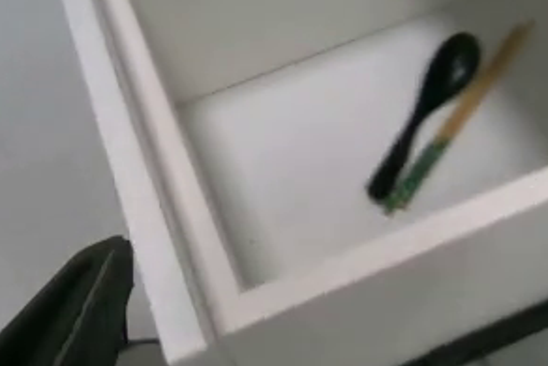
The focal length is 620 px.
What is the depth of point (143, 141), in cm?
34.4
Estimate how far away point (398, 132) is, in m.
0.52
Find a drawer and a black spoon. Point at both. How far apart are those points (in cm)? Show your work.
Drawer: pixel (273, 34), depth: about 52.1 cm
Black spoon: pixel (451, 70), depth: about 50.0 cm
Difference in the image plane: about 15.1 cm
Depth difference = 52.1 - 50.0 = 2.1 cm
Distance = sqrt(difference in the image plane^2 + depth difference^2) = sqrt(15.1^2 + 2.1^2) = 15.2 cm
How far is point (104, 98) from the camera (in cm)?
34.6
